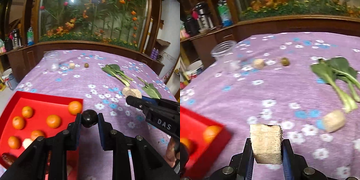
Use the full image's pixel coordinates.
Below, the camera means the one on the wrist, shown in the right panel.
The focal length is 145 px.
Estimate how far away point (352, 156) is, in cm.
17.3
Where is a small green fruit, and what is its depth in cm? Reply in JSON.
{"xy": [285, 61], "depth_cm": 38.2}
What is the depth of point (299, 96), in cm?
28.6
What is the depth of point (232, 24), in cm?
130.5
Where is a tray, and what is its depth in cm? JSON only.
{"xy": [212, 145], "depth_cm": 20.7}
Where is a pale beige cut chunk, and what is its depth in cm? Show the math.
Location: (266, 144)
Edge pixels: (251, 143), (281, 144)
Span in the image = √((281 - 251)² + (144 - 143)²) = 30 px
Physical span ≈ 2.2 cm
Distance from the camera = focal length · physical span / span in the image = 145 · 2.2 / 30 = 10.6 cm
